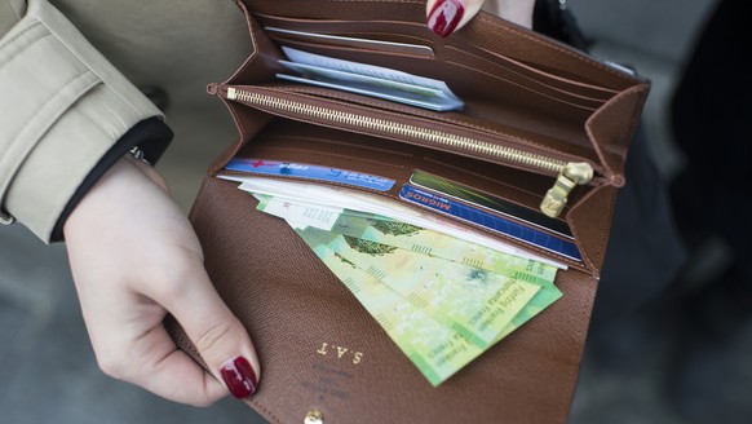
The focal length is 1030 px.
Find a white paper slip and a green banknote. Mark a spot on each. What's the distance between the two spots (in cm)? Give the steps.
White paper slip: pixel (374, 206), depth ~ 45.9 cm
Green banknote: pixel (429, 247), depth ~ 45.6 cm
Offset across the image ~ 3.1 cm
Depth offset = 45.9 - 45.6 = 0.3 cm
Total distance = sqrt(offset across the image**2 + depth offset**2) = sqrt(3.1**2 + 0.3**2) = 3.1 cm
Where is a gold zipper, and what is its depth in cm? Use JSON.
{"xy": [438, 138], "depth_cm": 43.6}
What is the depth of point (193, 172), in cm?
60.7
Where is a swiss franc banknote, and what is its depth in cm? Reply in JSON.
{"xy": [436, 283], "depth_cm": 44.7}
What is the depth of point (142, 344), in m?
0.448
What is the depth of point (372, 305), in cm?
44.5
